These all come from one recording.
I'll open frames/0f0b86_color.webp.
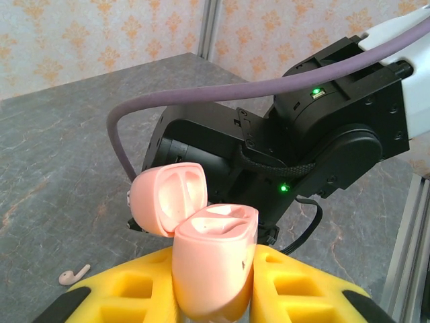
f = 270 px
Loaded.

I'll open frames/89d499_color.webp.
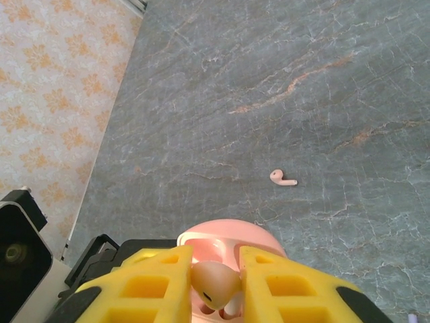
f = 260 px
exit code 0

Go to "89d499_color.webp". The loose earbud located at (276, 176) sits 310 mm from the camera.
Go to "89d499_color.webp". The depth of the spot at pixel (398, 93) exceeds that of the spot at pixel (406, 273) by 41 mm.
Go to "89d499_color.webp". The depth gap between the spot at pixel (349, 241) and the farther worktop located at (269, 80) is 112 mm.
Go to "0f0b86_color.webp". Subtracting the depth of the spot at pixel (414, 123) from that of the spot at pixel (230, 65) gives 708 mm.
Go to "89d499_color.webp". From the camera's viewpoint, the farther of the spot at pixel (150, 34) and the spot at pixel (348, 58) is the spot at pixel (150, 34).
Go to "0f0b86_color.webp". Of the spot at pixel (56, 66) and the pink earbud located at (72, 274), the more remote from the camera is the spot at pixel (56, 66).
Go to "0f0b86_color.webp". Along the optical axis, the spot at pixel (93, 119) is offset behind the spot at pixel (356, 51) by 345 mm.
